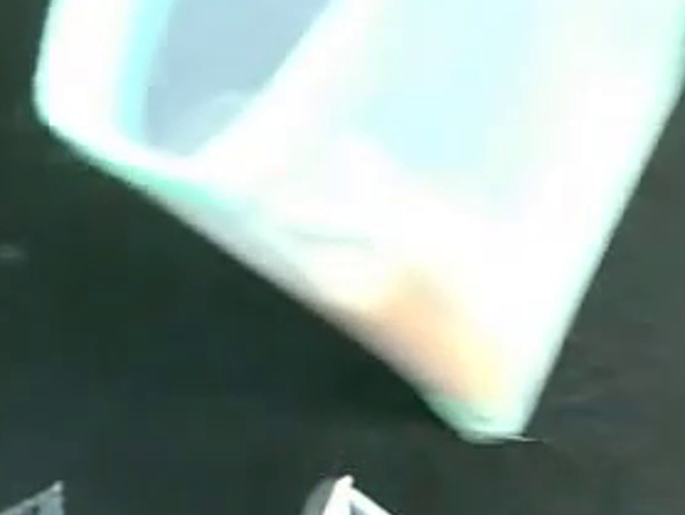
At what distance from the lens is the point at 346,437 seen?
12.31 inches

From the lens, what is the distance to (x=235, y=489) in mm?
305

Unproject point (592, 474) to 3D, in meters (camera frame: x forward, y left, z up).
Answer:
(0.316, -0.066, -0.059)

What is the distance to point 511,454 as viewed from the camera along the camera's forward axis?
0.32 metres

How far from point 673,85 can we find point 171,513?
19.1cm

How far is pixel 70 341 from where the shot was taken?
317 millimetres

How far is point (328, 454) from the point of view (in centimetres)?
31.1

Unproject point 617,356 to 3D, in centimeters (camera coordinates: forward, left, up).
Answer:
(32.6, -7.4, -2.8)

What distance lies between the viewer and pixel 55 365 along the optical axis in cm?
31.4

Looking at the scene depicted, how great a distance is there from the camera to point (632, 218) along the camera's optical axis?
34.1 centimetres

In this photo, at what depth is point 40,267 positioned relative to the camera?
0.32 m

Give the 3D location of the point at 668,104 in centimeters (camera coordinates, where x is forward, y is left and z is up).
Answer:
(35.2, -9.2, 4.3)

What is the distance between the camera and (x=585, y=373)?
324 mm
